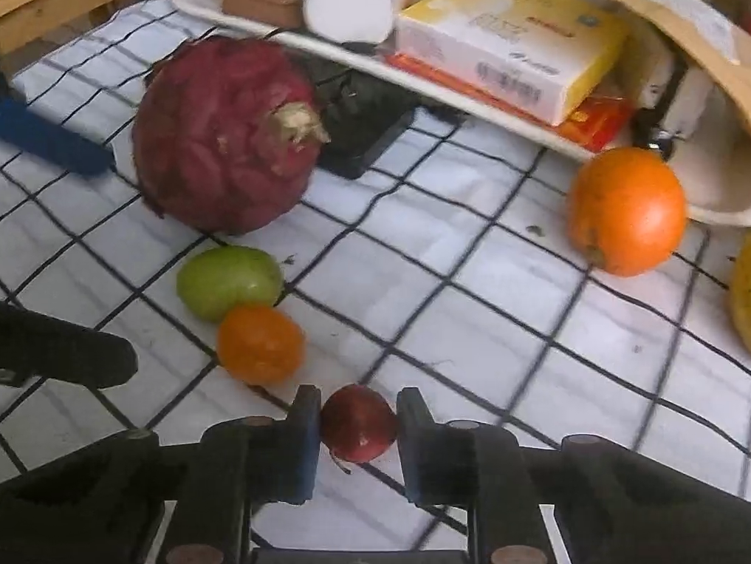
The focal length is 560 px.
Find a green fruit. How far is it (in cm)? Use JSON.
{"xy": [230, 282], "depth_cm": 18.9}
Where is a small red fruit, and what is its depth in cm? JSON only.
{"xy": [357, 420], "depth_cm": 14.3}
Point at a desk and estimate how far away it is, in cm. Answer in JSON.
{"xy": [514, 314], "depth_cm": 20.6}
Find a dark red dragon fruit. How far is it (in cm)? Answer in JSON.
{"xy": [225, 137], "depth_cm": 18.4}
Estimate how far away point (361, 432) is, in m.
0.142
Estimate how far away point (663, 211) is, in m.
0.189
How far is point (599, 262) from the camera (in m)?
0.210
